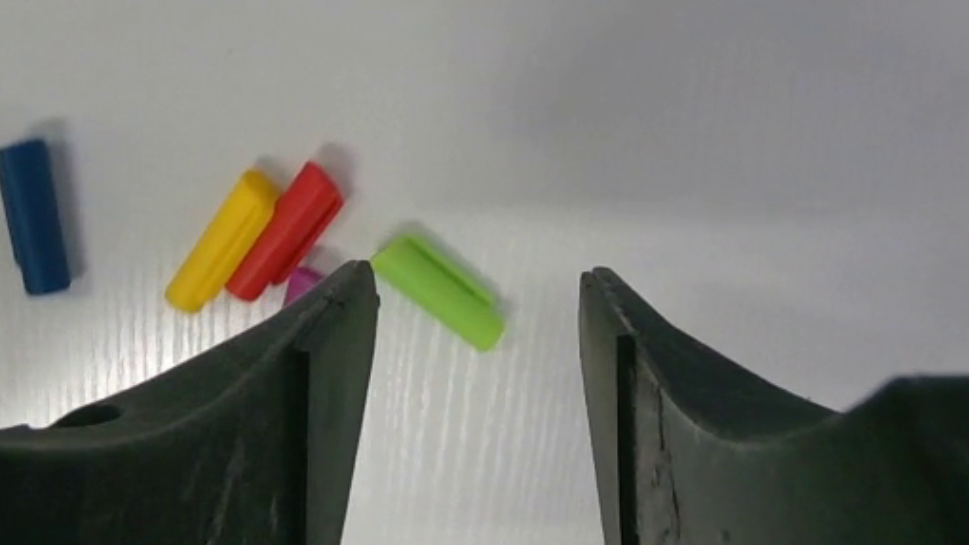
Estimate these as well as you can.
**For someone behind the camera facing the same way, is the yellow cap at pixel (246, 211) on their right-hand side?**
no

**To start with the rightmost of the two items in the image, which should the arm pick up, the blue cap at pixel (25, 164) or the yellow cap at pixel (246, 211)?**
the yellow cap

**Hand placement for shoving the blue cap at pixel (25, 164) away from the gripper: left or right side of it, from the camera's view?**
right

